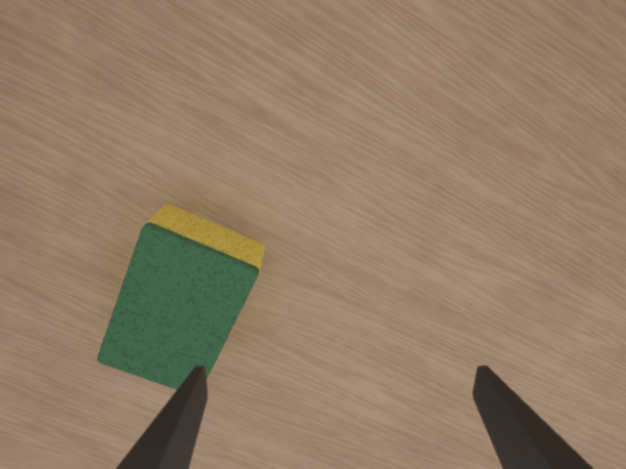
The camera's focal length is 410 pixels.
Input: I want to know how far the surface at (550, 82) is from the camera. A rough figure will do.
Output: ~0.22 m
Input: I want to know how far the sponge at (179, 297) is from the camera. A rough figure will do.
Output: ~0.23 m
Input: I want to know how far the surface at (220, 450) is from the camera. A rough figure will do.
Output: ~0.33 m
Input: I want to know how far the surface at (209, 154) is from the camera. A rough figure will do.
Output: ~0.24 m
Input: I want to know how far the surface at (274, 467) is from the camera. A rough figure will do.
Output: ~0.34 m
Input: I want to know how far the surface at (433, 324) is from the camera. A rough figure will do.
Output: ~0.28 m
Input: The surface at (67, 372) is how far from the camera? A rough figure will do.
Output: ~0.30 m
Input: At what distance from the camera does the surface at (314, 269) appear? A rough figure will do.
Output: ~0.27 m
